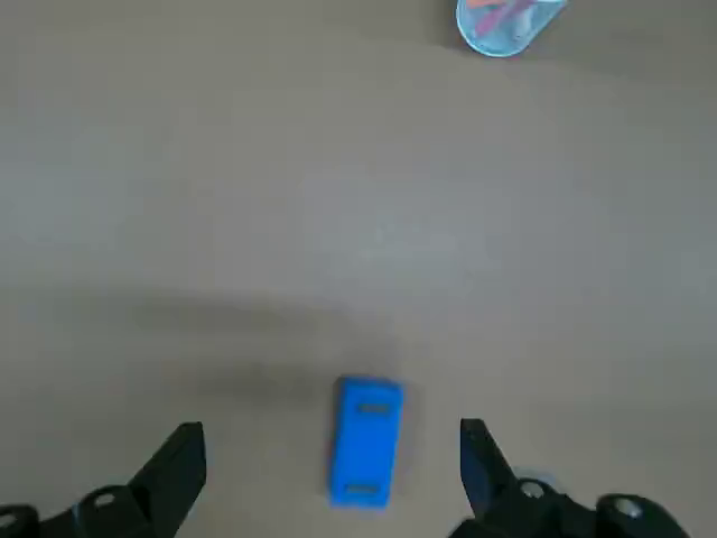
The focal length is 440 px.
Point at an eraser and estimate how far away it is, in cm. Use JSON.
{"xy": [365, 442], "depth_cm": 37.7}
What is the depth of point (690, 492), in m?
0.429
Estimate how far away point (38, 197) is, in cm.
39.1
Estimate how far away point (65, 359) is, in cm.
39.3
